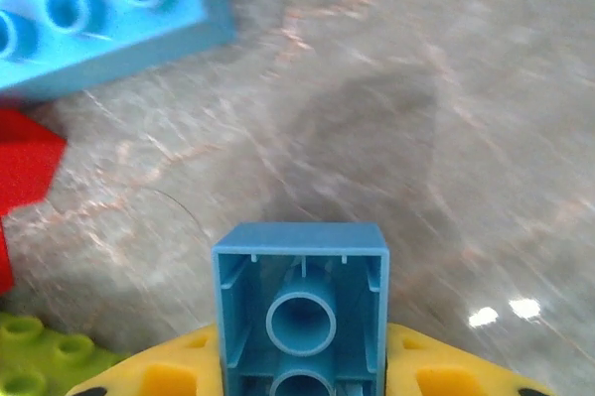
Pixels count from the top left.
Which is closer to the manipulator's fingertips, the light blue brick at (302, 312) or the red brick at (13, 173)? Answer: Pretty sure it's the light blue brick.
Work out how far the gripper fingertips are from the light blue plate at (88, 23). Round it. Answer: I estimate 8 cm.
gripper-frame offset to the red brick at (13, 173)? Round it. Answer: The hand-frame displacement from the fingertips to the red brick at (13, 173) is 7 cm to the left, 4 cm up and 2 cm forward.
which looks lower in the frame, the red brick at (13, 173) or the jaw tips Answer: The jaw tips are lower in the frame.
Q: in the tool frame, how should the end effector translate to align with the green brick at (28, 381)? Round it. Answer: The offset is 7 cm to the left and 1 cm down.
